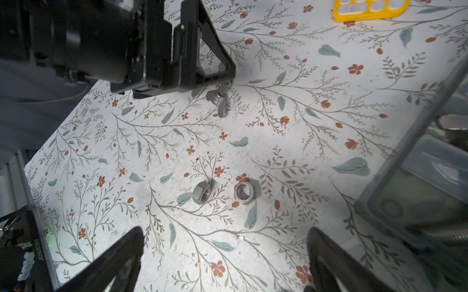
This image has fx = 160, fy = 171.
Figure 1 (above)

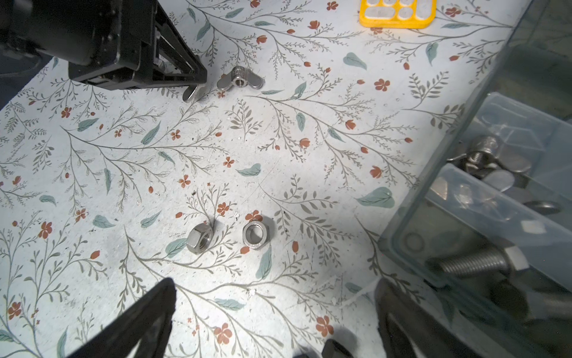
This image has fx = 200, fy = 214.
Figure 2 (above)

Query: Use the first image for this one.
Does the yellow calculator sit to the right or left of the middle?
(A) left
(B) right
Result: (B) right
